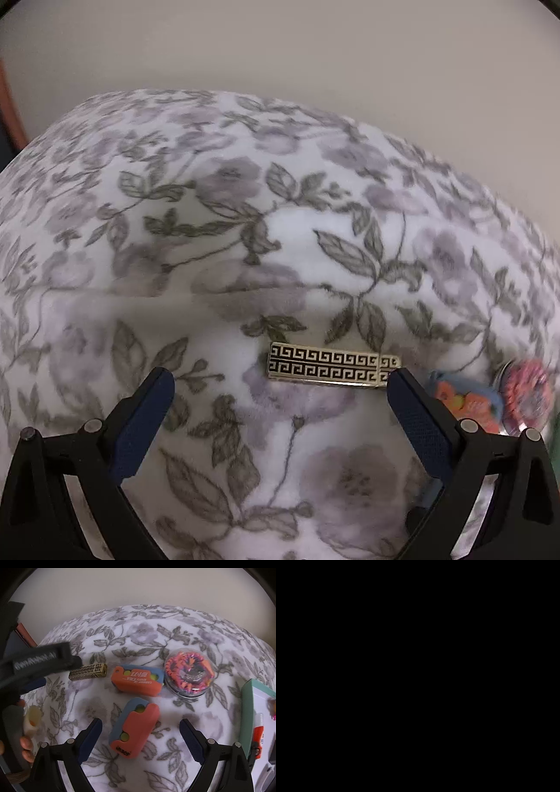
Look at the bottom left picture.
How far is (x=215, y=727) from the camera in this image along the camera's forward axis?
0.109m

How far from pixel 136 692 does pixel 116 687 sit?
0.031 metres

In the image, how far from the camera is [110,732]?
0.131 metres

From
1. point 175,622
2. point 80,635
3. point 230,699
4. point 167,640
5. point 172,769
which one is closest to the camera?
point 172,769

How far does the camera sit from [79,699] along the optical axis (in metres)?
0.161

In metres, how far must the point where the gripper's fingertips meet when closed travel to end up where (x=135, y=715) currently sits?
0.015

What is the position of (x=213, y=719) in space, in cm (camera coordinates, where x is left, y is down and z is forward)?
(-10.0, 4.1, 11.4)

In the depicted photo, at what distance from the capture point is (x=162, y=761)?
106 mm

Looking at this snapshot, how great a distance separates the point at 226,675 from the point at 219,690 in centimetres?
3.8

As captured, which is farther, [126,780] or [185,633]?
[185,633]

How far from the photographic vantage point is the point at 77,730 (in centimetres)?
13.8

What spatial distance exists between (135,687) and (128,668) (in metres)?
0.032

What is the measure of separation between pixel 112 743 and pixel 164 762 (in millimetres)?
66

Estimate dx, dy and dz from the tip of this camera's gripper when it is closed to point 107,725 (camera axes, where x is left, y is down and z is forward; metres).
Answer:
(0.045, 0.013, 0.007)

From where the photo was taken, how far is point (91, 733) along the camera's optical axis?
0.282ft

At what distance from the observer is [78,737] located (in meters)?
0.073

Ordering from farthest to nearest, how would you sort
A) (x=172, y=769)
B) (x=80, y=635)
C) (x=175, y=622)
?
(x=80, y=635)
(x=175, y=622)
(x=172, y=769)

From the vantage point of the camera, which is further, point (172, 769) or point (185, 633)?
point (185, 633)

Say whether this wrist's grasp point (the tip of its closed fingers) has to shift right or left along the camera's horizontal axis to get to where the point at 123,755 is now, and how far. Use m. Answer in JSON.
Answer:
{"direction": "left", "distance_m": 0.019}

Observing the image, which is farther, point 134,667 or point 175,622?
point 175,622

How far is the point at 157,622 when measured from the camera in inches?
8.38

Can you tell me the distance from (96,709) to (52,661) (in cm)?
9.9

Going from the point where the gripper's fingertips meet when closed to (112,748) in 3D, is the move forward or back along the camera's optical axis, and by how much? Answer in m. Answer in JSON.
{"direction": "back", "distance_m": 0.025}

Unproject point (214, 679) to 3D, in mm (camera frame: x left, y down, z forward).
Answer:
(-119, -16, 138)

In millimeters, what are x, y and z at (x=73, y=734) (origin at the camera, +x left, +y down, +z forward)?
(106, 73, 135)

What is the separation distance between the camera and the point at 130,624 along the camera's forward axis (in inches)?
8.88

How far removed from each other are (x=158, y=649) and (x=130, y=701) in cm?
10.7
